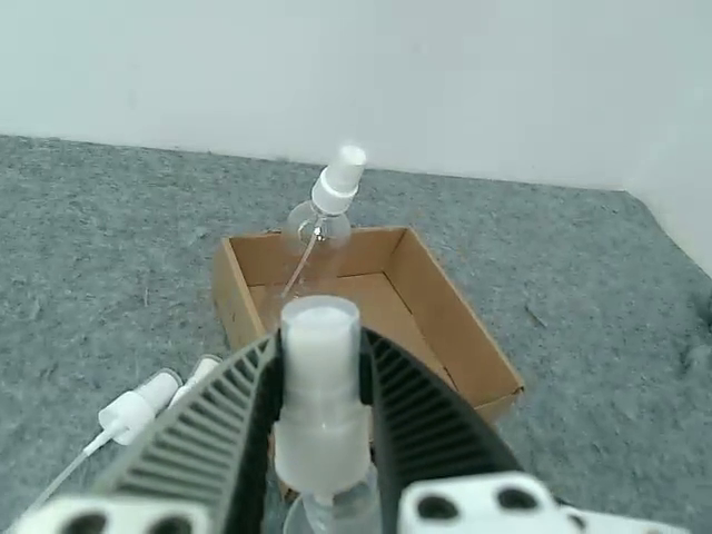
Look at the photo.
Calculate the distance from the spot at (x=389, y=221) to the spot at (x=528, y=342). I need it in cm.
16.3
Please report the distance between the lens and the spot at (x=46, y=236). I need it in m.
0.332
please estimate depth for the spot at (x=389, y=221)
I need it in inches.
18.6
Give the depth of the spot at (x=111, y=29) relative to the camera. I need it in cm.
36.0
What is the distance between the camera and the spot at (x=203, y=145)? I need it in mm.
448
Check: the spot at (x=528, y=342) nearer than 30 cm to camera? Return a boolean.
False
